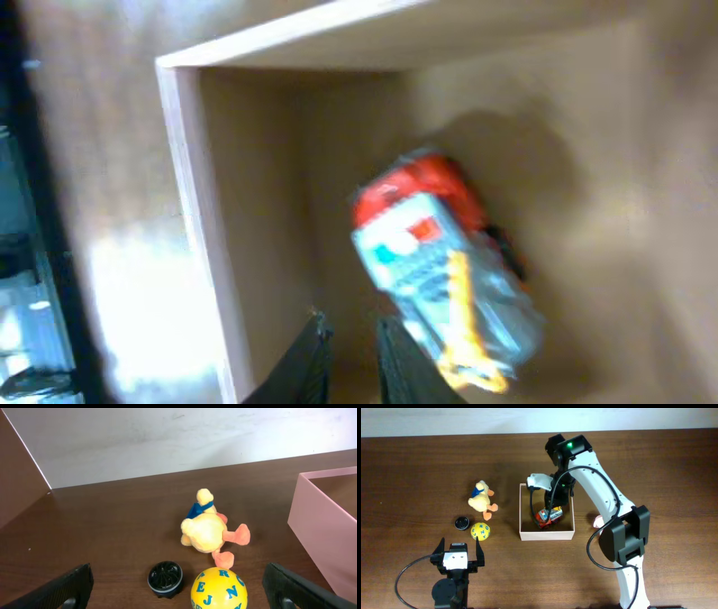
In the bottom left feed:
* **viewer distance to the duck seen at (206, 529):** 11 inches
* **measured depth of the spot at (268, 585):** 4 inches
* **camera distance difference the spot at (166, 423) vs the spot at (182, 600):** 11 inches
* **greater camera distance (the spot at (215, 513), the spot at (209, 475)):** the spot at (209, 475)
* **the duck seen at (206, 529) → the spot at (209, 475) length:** 12 inches
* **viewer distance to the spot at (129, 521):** 17 inches
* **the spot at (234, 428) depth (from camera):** 21 inches
